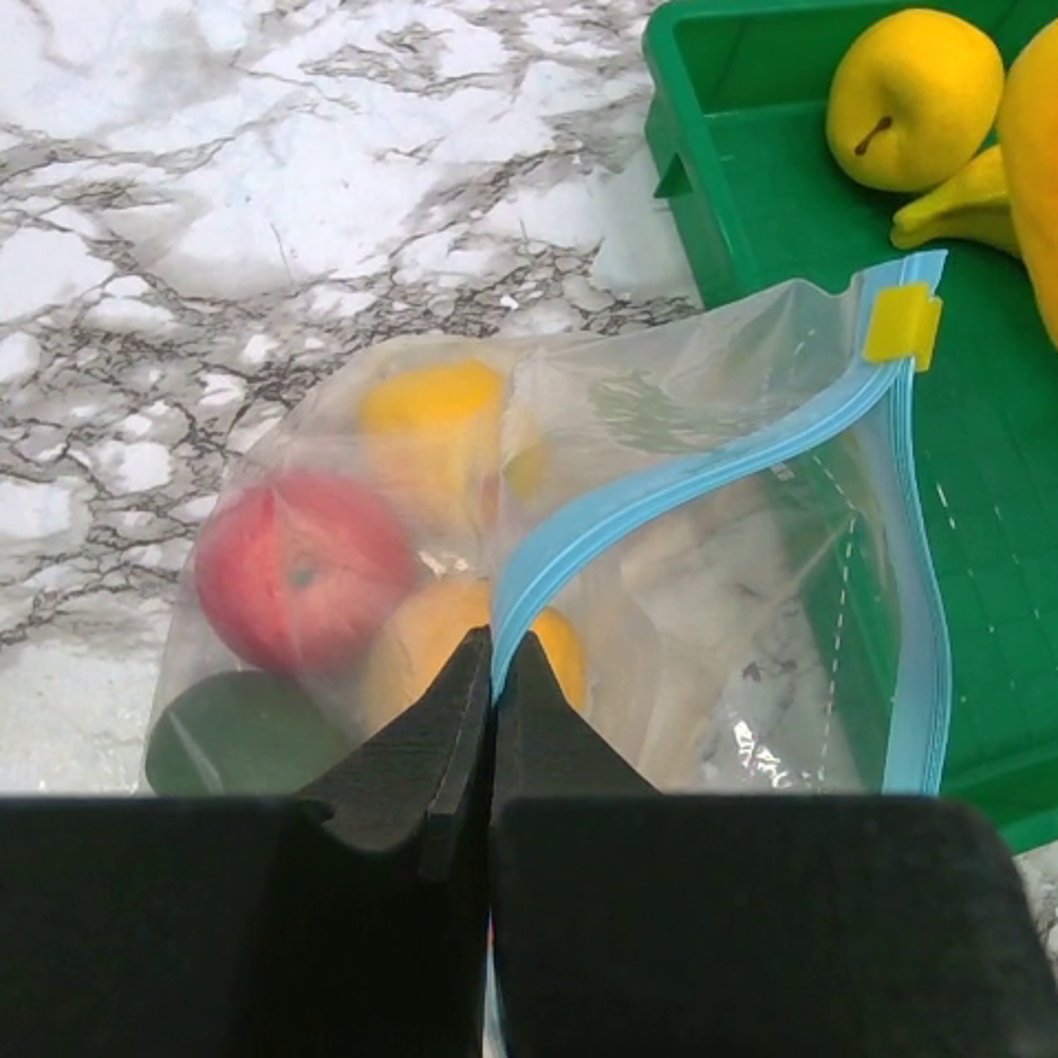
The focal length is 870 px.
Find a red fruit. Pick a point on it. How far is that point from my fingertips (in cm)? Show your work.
Where the fingertips would meet: pixel (503, 649), depth ~ 14.9 cm
Red fruit: pixel (303, 567), depth ~ 28.3 cm
Ahead = object depth - fingertip depth = 28.3 - 14.9 = 13.4 cm
Right of the fingertips ~ -7.2 cm
Down from the fingertips ~ -1.0 cm
Distance = sqrt(ahead**2 + right**2 + down**2) = sqrt(13.4**2 + (-7.2)**2 + (-1.0)**2) = 15.2 cm
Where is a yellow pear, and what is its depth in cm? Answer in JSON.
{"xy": [915, 89], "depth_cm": 37.5}
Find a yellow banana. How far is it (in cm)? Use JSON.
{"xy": [968, 208], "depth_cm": 40.5}
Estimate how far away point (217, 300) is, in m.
0.37
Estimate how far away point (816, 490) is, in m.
0.39
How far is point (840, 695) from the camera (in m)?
0.37
